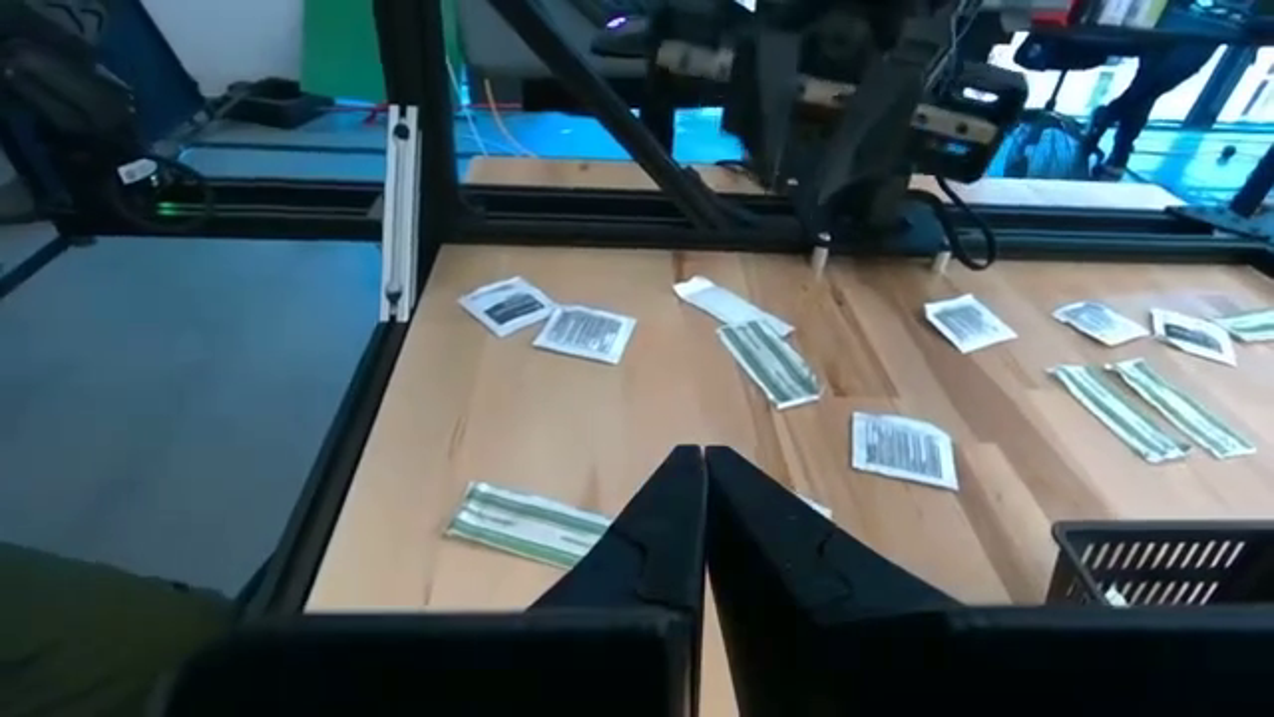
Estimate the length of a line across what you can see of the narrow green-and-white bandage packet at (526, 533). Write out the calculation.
Real size ≈ 3.0 cm
Edge pixels: (520, 554), (537, 496)
Size in pixels = √((537 − 520)² + (554 − 496)²) = 60 px
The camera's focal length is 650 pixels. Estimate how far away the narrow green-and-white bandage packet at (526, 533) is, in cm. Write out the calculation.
Distance from the camera = focal length × real size ÷ size in pixels = 650 × 3.0 ÷ 60 = 32.5 cm
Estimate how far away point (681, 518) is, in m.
0.08
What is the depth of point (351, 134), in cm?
281.5
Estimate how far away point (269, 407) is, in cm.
148.4
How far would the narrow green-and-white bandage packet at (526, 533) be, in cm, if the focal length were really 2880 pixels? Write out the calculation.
Distance from the camera = focal length × real size ÷ size in pixels = 2880 × 3.0 ÷ 60 = 144.0 cm
